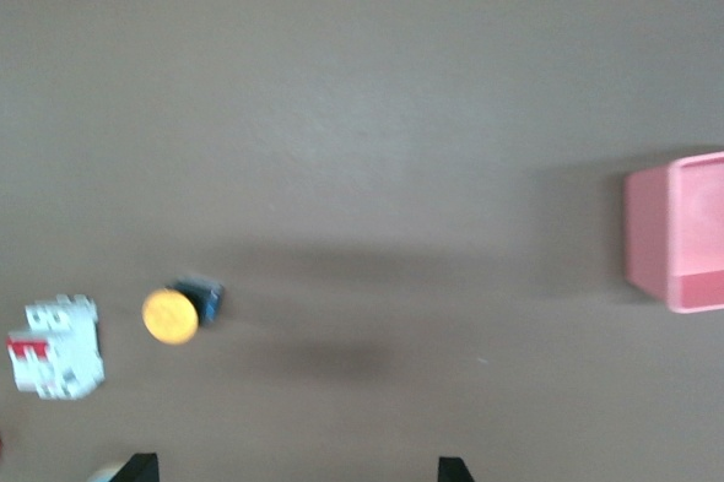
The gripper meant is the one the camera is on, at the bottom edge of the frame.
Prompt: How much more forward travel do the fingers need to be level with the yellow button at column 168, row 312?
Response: 0.189 m

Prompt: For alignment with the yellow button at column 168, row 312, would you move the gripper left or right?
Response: left

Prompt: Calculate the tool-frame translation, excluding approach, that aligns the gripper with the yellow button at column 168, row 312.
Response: 0.109 m left, then 0.027 m up

